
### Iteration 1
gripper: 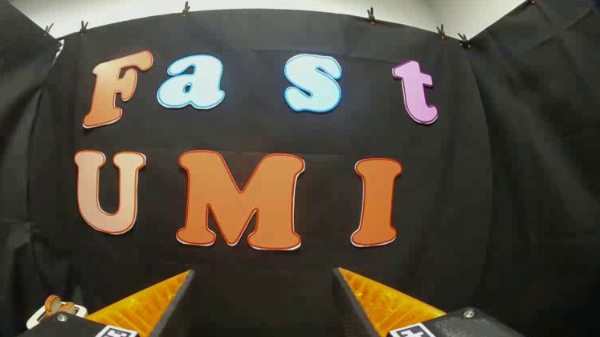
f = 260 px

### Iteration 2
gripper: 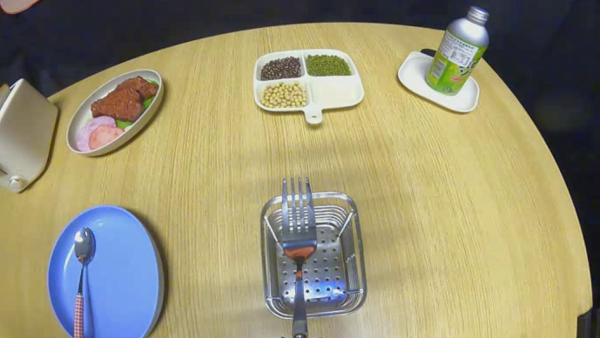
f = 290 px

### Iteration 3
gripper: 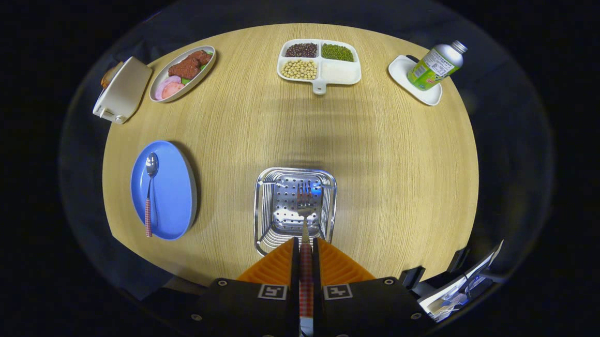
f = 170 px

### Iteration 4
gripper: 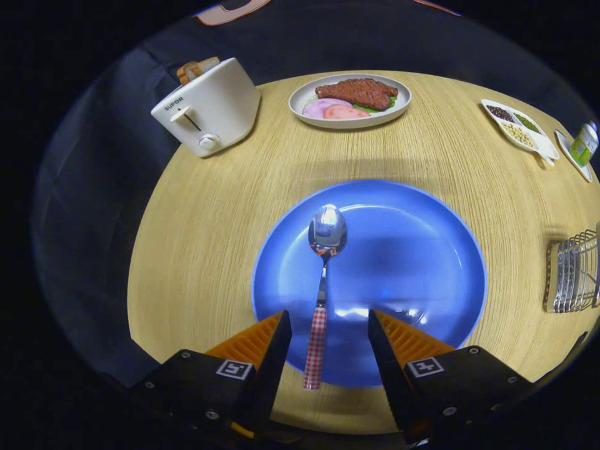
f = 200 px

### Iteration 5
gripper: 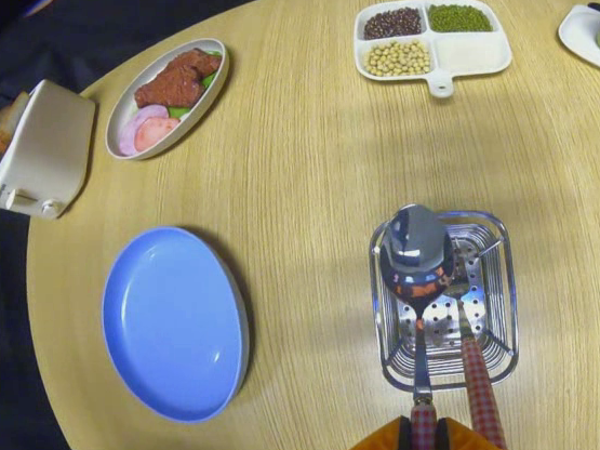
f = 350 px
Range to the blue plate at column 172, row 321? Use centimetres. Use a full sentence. The depth of the blue plate at column 172, row 321 is 34.3 cm.
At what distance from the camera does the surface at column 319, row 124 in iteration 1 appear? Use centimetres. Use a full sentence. The surface at column 319, row 124 in iteration 1 has a depth from the camera of 75.9 cm.
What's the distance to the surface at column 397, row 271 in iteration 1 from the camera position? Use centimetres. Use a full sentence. The picture puts the surface at column 397, row 271 in iteration 1 at a depth of 71.1 cm.
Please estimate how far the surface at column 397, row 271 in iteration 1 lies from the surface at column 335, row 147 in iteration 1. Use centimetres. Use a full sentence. The vector from the surface at column 397, row 271 in iteration 1 to the surface at column 335, row 147 in iteration 1 has a length of 47.3 cm.
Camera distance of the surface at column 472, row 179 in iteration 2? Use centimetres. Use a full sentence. Relative to the camera, the surface at column 472, row 179 in iteration 2 sits at a depth of 32.4 cm.
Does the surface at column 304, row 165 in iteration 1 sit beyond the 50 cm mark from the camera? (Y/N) Y
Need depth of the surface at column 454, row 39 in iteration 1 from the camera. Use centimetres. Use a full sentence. The estimated depth of the surface at column 454, row 39 in iteration 1 from the camera is 96.4 cm.
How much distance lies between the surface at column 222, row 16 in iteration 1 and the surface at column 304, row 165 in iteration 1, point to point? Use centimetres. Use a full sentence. As the crow flies, the surface at column 222, row 16 in iteration 1 to the surface at column 304, row 165 in iteration 1 is 72.5 cm.
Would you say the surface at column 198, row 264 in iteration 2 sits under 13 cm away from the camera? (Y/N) N
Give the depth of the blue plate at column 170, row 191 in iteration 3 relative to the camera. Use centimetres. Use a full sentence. The blue plate at column 170, row 191 in iteration 3 lies at roughly 25.1 cm from the camera.
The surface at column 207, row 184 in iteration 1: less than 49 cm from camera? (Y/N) N
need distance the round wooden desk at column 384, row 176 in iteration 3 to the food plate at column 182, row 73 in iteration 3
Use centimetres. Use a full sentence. The segment joining the round wooden desk at column 384, row 176 in iteration 3 and the food plate at column 182, row 73 in iteration 3 has a length of 49.4 cm.
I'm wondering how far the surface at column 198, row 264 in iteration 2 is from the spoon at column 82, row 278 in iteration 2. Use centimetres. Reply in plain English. Straight-line distance, the spoon at column 82, row 278 in iteration 2 to the surface at column 198, row 264 in iteration 2: 17.7 cm.
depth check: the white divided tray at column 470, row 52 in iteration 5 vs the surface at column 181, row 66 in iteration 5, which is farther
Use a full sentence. Given the white divided tray at column 470, row 52 in iteration 5 and the surface at column 181, row 66 in iteration 5, the farther one from the lens is the surface at column 181, row 66 in iteration 5.
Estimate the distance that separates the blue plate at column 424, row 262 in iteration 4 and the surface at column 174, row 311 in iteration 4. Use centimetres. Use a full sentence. Measured in 3D, the distance from the blue plate at column 424, row 262 in iteration 4 to the surface at column 174, row 311 in iteration 4 is 33.5 cm.
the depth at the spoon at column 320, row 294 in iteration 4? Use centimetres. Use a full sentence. The picture puts the spoon at column 320, row 294 in iteration 4 at a depth of 16.8 cm.
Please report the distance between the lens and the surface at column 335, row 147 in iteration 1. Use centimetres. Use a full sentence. From the lens, the surface at column 335, row 147 in iteration 1 is about 75.0 cm away.
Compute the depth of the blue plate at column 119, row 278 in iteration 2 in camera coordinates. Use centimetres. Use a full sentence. The blue plate at column 119, row 278 in iteration 2 has a depth from the camera of 27.6 cm.
